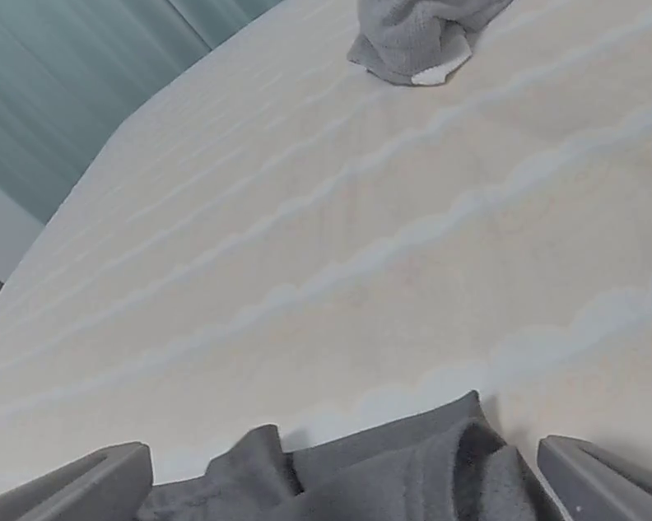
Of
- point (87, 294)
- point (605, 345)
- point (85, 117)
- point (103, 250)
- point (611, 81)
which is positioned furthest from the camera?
point (85, 117)

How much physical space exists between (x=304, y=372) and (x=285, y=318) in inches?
1.49

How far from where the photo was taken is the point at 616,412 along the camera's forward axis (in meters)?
0.101

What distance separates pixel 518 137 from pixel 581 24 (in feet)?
0.356

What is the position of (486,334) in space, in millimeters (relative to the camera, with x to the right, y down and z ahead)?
(56, 26, 141)

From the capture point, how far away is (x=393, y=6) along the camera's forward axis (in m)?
0.249

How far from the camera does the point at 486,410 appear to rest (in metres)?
0.126

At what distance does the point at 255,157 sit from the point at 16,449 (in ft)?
1.114

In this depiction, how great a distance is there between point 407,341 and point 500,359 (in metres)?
0.037

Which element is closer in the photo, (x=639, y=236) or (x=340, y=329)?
(x=639, y=236)

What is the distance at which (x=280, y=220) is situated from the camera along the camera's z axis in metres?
0.273

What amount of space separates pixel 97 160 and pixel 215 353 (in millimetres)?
1167

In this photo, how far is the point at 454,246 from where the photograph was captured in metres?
0.174

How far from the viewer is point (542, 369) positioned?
122mm

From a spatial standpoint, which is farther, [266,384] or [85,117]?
[85,117]

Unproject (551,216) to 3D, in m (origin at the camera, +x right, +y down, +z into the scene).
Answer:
(0.088, -0.017, 0.152)

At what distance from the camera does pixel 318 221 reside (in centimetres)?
24.6

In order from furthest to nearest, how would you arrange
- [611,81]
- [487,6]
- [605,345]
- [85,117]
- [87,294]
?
[85,117] > [87,294] > [487,6] > [611,81] > [605,345]

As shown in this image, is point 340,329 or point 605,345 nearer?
point 605,345

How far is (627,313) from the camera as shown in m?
0.114

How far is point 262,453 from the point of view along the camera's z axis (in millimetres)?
141

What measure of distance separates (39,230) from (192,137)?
7.474ft

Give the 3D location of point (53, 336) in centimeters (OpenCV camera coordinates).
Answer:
(-29.6, 8.5, 41.6)
